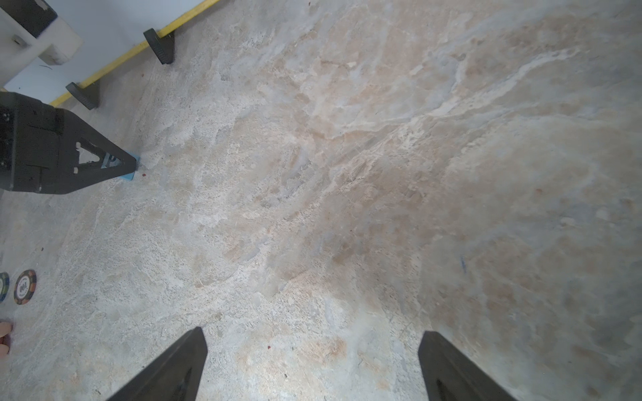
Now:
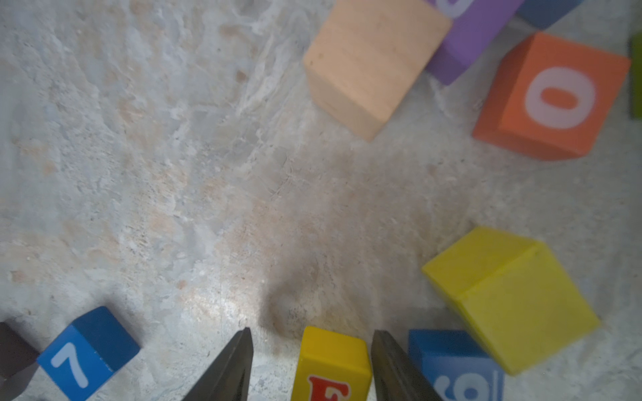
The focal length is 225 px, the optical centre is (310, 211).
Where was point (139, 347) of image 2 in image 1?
out of view
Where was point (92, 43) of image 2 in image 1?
[447, 312]
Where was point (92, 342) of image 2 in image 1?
out of view
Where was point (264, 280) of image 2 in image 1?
out of view
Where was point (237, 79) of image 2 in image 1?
[590, 393]
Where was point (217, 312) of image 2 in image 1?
out of view
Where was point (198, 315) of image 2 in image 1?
out of view
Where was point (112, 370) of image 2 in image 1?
out of view
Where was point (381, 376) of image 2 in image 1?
on the gripper
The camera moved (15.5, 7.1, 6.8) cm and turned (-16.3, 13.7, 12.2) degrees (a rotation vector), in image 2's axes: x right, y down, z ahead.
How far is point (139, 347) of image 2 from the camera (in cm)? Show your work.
Same point in image 1: out of view, so can't triangulate
Depth ≈ 11.7 cm
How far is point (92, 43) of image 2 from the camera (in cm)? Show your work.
Same point in image 1: (447, 312)
Lens distortion: small, but non-square pixels can throw off triangulation
Depth ≈ 10.2 cm
